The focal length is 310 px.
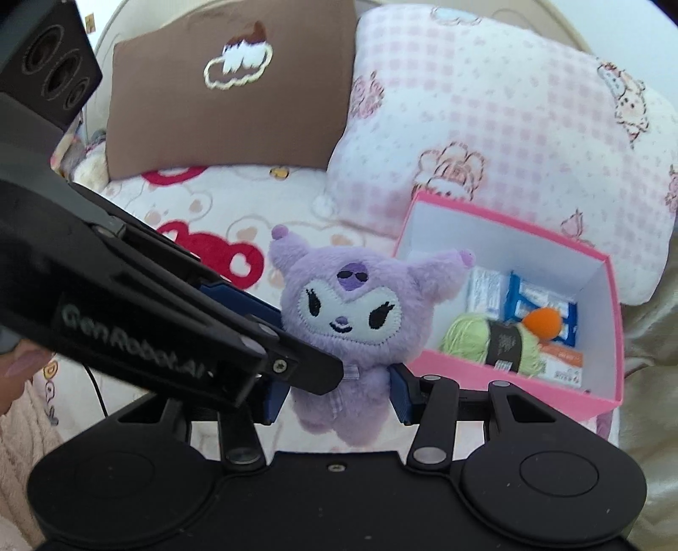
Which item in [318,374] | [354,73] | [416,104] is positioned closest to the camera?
[318,374]

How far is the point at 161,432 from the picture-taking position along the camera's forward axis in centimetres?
5.8

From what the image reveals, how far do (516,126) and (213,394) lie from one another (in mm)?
471

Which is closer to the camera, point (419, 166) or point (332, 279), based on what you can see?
point (332, 279)

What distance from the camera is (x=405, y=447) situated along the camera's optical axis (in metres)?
0.31

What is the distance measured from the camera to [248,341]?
77mm

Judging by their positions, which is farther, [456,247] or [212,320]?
[456,247]

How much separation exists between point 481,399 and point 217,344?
3.01 inches

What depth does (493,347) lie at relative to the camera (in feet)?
0.96

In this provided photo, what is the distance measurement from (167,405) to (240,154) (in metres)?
0.58

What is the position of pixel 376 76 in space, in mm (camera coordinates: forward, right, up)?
(384, 61, 319)

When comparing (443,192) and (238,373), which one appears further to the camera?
(443,192)

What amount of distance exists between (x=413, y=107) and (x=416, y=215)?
161 millimetres

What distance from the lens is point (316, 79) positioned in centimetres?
41.9

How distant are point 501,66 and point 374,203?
0.29 m

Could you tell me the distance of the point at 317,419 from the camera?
5.26 inches

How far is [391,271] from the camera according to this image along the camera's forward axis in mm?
130

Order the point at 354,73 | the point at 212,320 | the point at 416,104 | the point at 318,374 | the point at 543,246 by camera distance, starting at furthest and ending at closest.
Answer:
the point at 354,73 → the point at 416,104 → the point at 543,246 → the point at 318,374 → the point at 212,320

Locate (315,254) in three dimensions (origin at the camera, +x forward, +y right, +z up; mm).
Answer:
(145, -9, 18)

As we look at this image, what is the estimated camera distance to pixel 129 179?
0.61 meters

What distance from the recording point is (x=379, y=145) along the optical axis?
0.42 meters

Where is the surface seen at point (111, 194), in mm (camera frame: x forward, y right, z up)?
(589, -537, 236)

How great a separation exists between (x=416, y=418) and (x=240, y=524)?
0.237 ft
